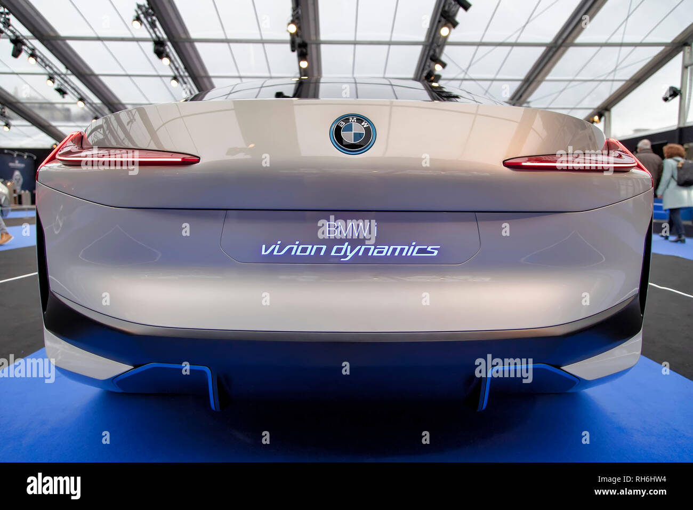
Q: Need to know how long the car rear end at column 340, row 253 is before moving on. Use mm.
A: Judging from the image, the car rear end at column 340, row 253 is about 1667 mm long.
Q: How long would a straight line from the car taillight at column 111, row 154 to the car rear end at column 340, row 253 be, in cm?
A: distance from the car taillight at column 111, row 154 to the car rear end at column 340, row 253 is roughly 69.6 cm
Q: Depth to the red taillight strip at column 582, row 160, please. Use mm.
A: The estimated depth of the red taillight strip at column 582, row 160 from the camera is 1331 mm.
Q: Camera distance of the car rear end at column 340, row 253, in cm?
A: The car rear end at column 340, row 253 sits 129.6 cm from the camera.
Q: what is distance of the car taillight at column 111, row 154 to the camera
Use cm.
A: The car taillight at column 111, row 154 appears at a camera distance of 131.8 cm.
